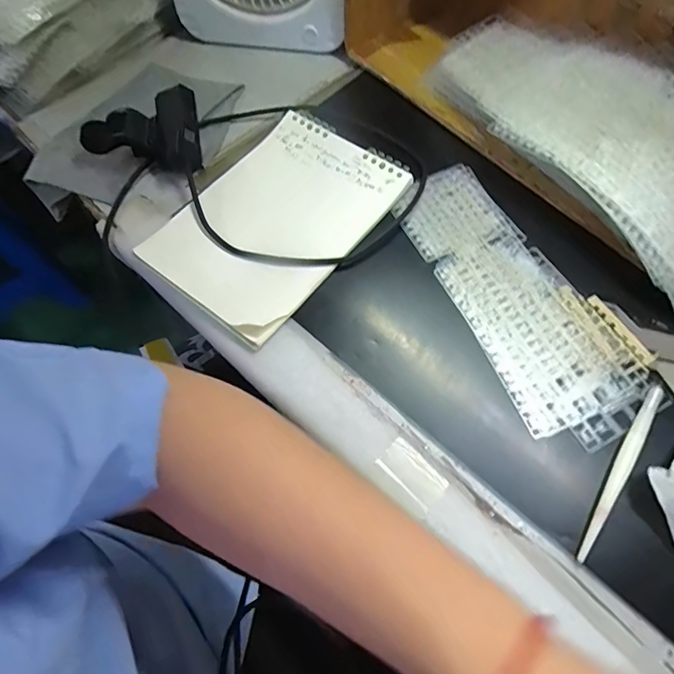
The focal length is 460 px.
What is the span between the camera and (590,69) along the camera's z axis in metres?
0.385

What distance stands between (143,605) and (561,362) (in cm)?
37.4

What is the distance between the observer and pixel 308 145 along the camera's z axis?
0.436 m

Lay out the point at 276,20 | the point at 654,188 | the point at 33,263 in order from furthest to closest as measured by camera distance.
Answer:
the point at 33,263 → the point at 276,20 → the point at 654,188

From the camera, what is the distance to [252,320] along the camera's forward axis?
1.122ft

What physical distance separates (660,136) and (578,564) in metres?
0.313

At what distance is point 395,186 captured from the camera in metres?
0.412

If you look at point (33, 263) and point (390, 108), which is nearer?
point (390, 108)

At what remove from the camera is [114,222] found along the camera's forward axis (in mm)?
405

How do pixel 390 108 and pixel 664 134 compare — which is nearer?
pixel 664 134

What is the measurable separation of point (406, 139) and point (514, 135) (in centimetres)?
13.5

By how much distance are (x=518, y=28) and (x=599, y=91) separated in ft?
0.394

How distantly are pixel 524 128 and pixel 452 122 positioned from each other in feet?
0.276

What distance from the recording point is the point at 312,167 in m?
0.427

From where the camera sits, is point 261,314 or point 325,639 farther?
point 325,639

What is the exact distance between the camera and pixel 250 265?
0.362 m

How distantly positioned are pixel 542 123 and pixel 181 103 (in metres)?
0.312

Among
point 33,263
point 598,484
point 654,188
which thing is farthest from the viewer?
point 33,263

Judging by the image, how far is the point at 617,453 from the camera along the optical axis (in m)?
0.303

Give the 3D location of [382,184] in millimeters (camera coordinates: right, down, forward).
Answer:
(41, -137, 412)

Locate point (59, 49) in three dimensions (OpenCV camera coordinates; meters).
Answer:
(-0.271, -0.282, 0.448)

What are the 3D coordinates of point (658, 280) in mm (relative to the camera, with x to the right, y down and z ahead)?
(237, -42, 338)

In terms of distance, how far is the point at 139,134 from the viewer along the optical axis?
15.94 inches
